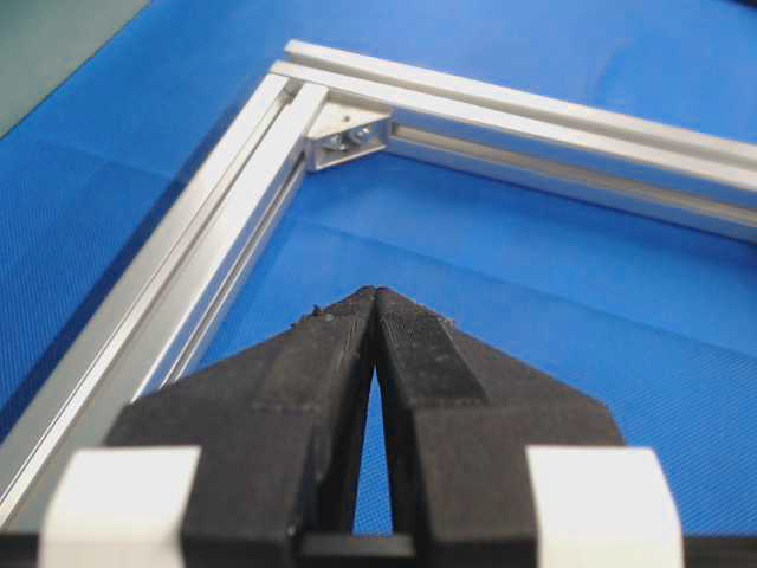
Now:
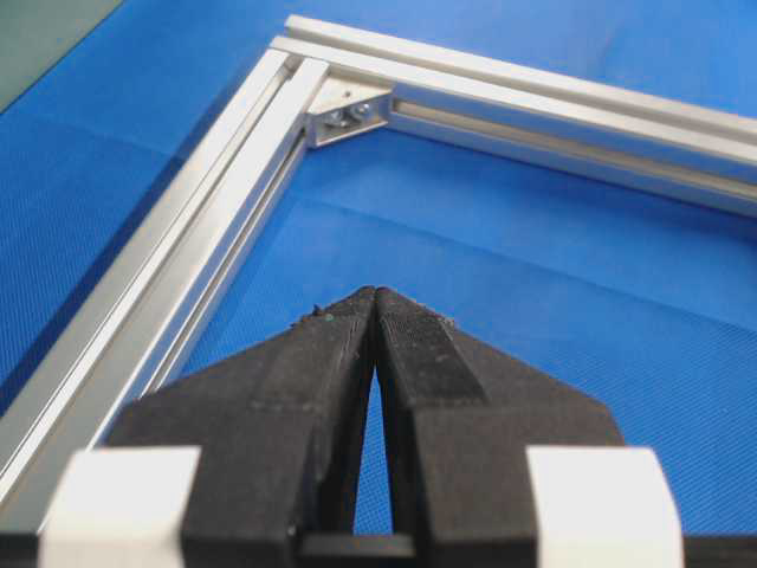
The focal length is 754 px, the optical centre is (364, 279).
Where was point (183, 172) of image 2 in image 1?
[184, 195]
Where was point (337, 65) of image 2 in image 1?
[337, 90]
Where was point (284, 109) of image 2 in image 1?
[284, 133]
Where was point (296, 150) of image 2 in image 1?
[295, 174]
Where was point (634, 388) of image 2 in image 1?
[633, 414]
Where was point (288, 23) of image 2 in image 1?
[288, 48]
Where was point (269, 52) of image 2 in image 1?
[269, 77]
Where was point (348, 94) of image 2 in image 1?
[347, 118]
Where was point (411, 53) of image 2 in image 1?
[411, 78]
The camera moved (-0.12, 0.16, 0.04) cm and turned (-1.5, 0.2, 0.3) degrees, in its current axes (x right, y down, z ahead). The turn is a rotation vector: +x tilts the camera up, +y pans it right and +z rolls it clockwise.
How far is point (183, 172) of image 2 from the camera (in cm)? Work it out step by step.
Same point in image 1: (184, 195)
Lens distortion: small
Corrected for the turn = (184, 195) rotated by (1.5, -0.2, -0.3) degrees = (180, 176)
Shift in y = 176 - 172 = 4 px, too small to triangulate
Estimated depth ≈ 29.3 cm
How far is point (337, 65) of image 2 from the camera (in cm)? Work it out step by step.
Same point in image 1: (337, 90)
Lens distortion: small
Corrected for the turn = (337, 90) rotated by (1.5, -0.2, -0.3) degrees = (333, 69)
Shift in x = 333 - 337 = -4 px, too small to triangulate
Estimated depth ≈ 33.9 cm
